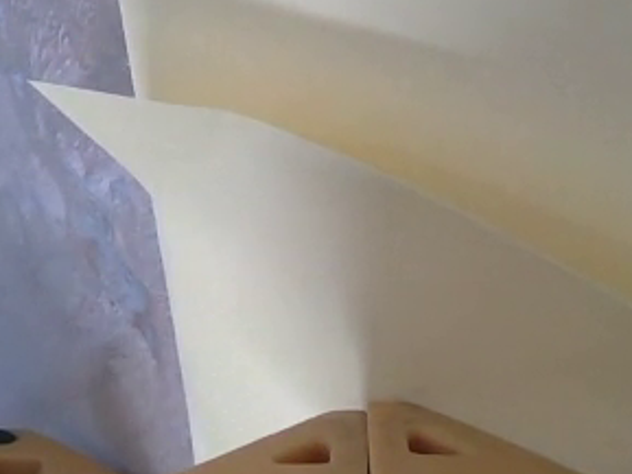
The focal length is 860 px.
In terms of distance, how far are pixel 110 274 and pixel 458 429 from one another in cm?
6.6

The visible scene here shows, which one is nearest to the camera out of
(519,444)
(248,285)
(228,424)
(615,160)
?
(615,160)

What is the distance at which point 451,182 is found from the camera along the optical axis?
2.78 inches

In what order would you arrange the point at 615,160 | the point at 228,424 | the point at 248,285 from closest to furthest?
the point at 615,160 < the point at 248,285 < the point at 228,424

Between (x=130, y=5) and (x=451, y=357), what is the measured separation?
0.052 m

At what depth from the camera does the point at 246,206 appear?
95mm

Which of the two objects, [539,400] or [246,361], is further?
[246,361]

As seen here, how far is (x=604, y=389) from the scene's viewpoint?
68 millimetres

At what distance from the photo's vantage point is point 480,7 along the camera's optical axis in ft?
0.199

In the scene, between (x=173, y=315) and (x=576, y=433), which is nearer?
(x=576, y=433)

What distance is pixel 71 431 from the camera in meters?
0.182

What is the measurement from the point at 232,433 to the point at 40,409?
82 mm

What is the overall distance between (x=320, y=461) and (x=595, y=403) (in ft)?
0.087

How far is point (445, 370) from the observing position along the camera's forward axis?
0.082 m

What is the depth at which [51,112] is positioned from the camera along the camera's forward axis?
0.403 ft

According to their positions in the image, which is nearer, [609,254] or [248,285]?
[609,254]

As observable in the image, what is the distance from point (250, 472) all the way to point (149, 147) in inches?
1.70

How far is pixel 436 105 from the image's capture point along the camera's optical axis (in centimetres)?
6.8

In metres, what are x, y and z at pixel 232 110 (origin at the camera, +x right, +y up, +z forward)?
(-0.009, 0.013, 0.089)

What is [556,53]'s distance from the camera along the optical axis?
5.8 centimetres

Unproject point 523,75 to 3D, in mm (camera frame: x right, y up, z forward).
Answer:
(15, 12, 60)

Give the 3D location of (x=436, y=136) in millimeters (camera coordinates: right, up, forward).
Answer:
(10, 8, 70)
